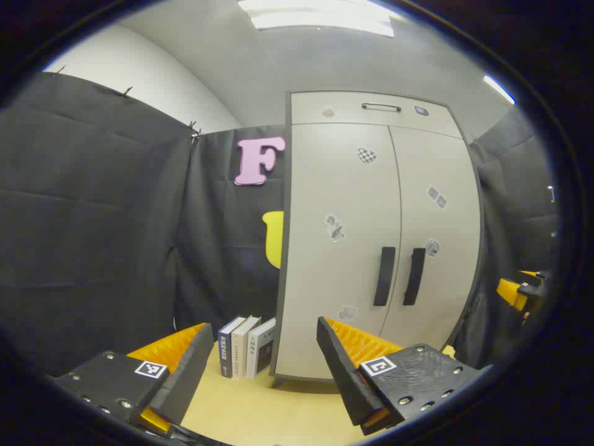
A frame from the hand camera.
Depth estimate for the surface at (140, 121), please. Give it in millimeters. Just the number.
824
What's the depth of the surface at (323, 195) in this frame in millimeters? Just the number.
507
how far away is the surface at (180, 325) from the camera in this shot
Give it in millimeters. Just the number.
1028
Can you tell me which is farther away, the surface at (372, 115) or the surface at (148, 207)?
surface at (148, 207)
